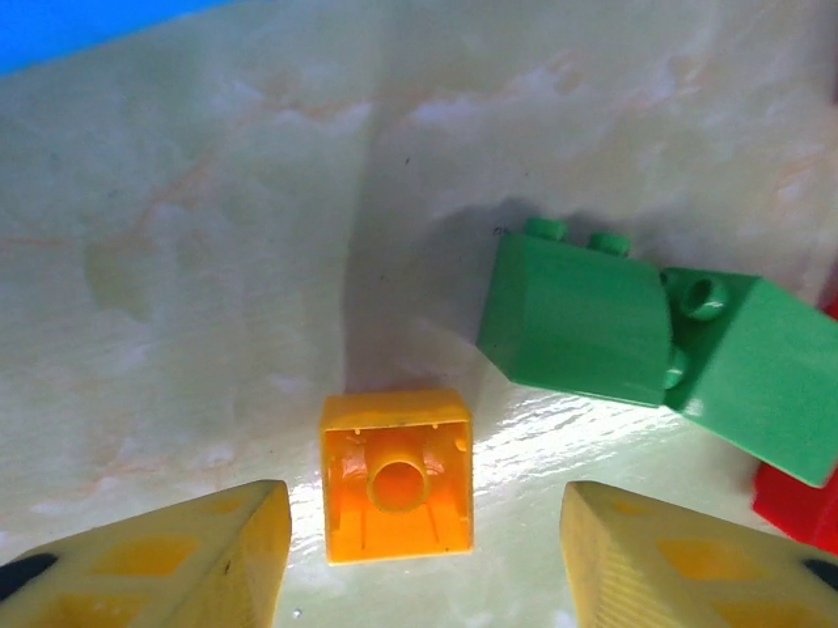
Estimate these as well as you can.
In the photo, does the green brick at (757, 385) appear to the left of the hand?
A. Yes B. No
B
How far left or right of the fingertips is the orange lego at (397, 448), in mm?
left by 6 mm
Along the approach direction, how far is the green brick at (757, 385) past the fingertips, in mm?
15 mm
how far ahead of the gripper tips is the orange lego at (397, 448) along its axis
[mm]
14 mm
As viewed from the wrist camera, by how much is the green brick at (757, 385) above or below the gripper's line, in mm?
up by 10 mm
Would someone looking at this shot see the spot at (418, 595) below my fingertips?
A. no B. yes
B
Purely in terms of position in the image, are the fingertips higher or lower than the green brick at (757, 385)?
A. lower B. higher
A
